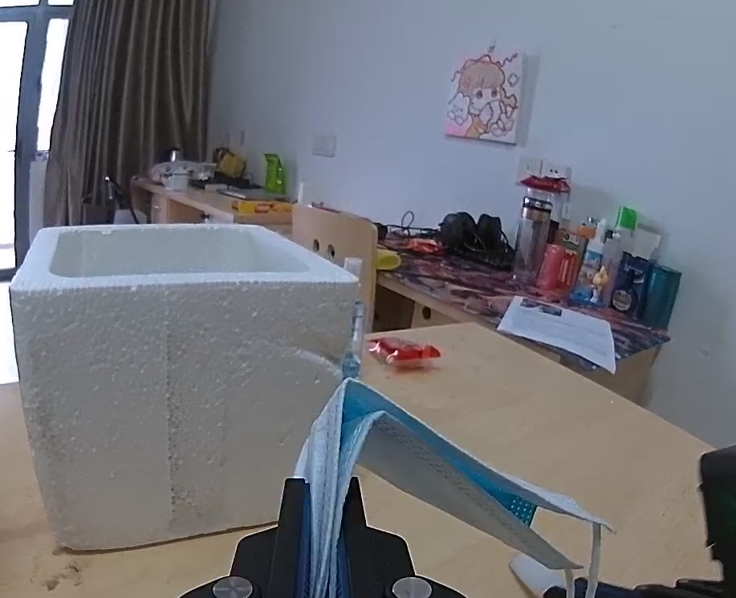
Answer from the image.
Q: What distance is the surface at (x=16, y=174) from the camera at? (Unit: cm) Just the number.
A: 278.3
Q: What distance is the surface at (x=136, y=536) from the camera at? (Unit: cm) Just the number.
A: 23.6
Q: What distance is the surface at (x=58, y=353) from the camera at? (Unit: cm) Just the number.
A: 18.8
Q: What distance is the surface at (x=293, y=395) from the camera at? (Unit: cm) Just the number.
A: 26.2
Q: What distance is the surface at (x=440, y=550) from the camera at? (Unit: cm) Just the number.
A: 28.7
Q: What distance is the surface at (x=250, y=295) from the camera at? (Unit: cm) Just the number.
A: 23.1
